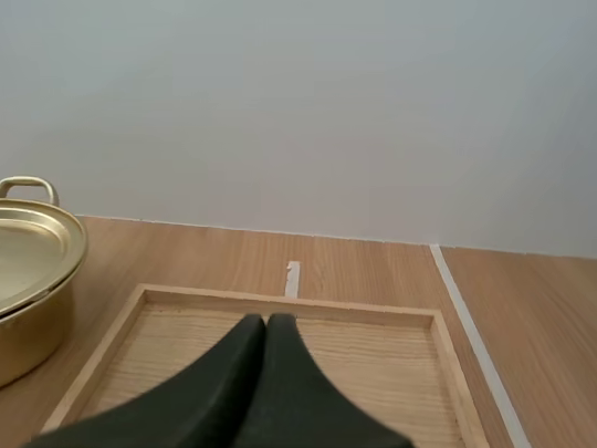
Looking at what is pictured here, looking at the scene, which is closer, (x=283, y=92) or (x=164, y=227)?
(x=283, y=92)

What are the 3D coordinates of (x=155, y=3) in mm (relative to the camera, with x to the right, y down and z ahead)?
(-133, -206, 399)

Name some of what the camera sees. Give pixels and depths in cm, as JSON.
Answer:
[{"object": "wooden tray", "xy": [170, 341], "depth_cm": 33.4}]

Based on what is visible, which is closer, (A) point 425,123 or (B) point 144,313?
(B) point 144,313

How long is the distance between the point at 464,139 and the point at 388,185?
94 millimetres

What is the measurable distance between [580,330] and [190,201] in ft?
1.384

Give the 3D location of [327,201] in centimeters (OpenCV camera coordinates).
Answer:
(3.4, -2.5, 48.9)

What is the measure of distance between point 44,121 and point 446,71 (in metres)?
0.420

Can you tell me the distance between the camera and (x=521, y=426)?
29.4 cm

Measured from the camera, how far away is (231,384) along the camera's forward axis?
2.99 inches

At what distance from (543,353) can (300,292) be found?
0.220 metres

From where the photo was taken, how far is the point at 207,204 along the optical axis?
49.9cm

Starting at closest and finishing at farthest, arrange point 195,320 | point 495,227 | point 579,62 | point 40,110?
point 195,320 → point 579,62 → point 40,110 → point 495,227

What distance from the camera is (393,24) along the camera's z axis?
396 mm

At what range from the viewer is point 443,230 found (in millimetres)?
498

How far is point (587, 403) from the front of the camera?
0.314m

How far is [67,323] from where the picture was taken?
13.14 inches

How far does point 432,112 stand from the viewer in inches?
17.07
